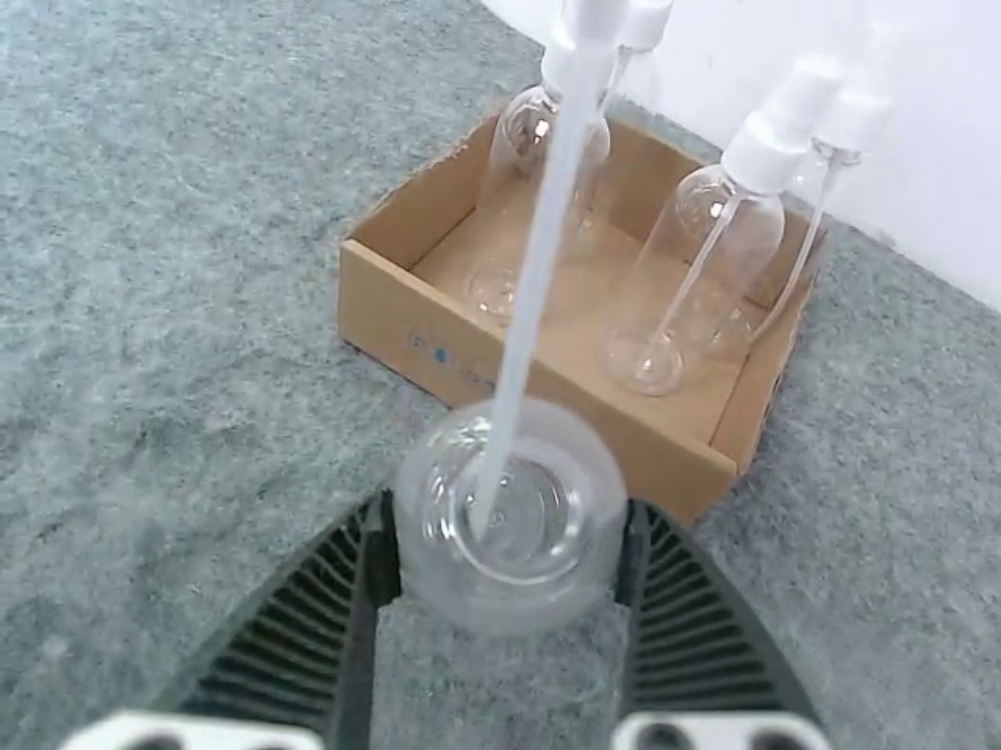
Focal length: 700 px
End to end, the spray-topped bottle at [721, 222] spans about 0.14m.
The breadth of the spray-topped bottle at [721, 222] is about 0.04m.
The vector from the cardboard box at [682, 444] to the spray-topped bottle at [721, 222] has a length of 0.08m.
